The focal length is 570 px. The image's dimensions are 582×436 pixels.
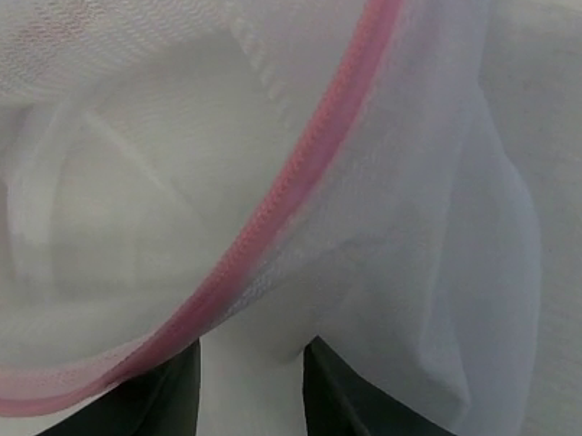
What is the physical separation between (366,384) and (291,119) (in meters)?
0.076

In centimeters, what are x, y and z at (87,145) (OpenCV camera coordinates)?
(-6.6, -2.3, 18.1)

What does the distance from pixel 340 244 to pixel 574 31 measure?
69mm

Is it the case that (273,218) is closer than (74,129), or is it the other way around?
(273,218)

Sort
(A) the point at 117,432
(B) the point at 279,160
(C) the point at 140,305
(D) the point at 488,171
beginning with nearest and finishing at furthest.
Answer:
(A) the point at 117,432
(D) the point at 488,171
(B) the point at 279,160
(C) the point at 140,305

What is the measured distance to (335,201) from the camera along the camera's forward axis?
5.73 inches

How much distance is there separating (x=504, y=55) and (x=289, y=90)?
0.051m

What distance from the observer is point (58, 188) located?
189 mm

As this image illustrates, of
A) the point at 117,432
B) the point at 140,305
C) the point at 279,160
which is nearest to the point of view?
the point at 117,432

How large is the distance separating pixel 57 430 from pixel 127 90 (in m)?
0.116

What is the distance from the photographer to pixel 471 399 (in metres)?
0.146

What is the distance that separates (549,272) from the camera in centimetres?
13.5

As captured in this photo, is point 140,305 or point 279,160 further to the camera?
point 140,305

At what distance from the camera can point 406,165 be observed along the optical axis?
0.140 meters

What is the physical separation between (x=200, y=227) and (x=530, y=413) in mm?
103

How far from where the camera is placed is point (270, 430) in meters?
0.173

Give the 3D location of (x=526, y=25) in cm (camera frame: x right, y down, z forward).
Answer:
(5.0, -4.1, 12.7)

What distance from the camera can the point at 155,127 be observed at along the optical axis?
0.559 ft

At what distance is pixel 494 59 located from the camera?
0.131 meters

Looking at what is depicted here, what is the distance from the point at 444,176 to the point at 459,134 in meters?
0.010

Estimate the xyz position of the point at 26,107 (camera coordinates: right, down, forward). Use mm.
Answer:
(-87, -36, 184)

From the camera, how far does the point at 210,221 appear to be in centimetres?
16.8

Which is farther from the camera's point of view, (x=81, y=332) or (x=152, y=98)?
(x=81, y=332)
